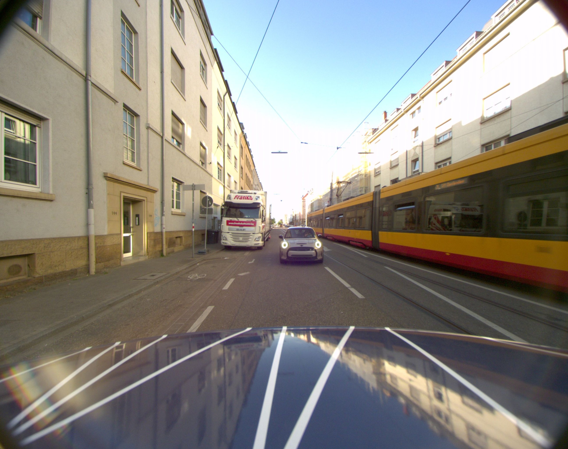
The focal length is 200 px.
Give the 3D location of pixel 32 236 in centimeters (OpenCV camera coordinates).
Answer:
(-546, 20, 431)

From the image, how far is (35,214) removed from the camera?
436 centimetres

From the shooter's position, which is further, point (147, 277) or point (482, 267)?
point (147, 277)

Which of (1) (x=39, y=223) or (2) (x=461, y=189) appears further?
(2) (x=461, y=189)

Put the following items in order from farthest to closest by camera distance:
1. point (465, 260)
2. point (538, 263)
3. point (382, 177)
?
1. point (382, 177)
2. point (465, 260)
3. point (538, 263)

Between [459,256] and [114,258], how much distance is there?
10337mm

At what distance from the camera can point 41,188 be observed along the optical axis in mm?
4539

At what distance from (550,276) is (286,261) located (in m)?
6.05

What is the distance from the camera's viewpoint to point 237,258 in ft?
32.3

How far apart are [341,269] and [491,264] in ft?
12.6

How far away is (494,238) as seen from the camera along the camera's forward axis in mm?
4545

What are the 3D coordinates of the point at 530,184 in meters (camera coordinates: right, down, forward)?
(4.81, -0.83, 3.92)

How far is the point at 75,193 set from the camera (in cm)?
523

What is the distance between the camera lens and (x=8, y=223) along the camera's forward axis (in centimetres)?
392

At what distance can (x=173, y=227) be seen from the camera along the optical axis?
10.2m

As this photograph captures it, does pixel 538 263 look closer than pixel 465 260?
Yes

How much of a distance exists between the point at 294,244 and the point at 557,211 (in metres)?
6.14

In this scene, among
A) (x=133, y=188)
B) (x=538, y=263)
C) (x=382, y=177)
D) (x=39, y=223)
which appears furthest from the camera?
(x=382, y=177)

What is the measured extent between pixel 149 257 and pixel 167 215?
2275 millimetres

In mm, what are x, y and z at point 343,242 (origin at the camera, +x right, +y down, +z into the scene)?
(4402, 1165, 15086)

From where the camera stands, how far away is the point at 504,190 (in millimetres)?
4405

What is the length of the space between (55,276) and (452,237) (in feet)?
33.5

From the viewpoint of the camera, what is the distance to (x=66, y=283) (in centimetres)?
495
